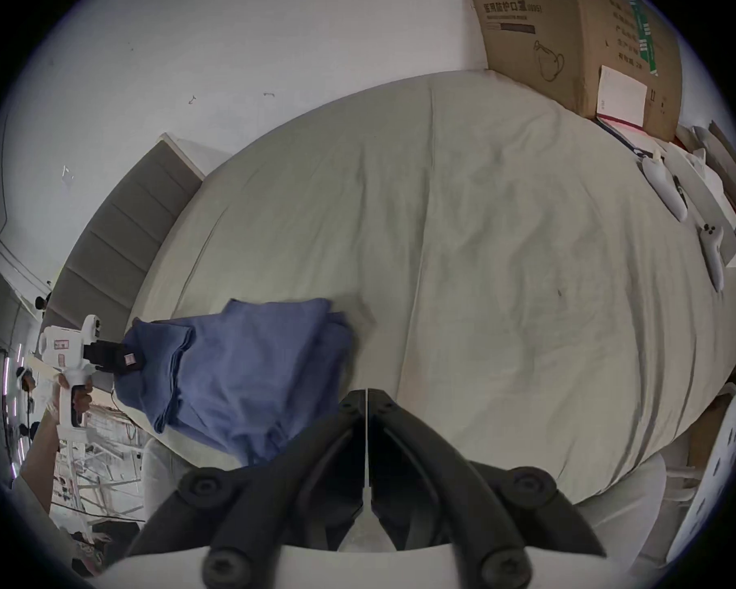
[INFO] closest to lens, point (357,187) or point (480,202): point (480,202)
[INFO] spatial distance point (450,109) to point (480,202) (centimetres): 33
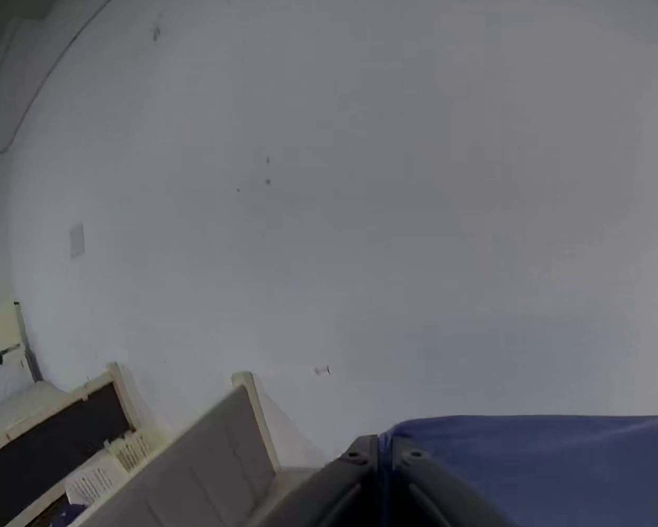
[INFO] closest to lens, point (470,192) or point (238,115): point (470,192)
[INFO] spatial distance point (579,256) to point (131,204) (centimetres): 149
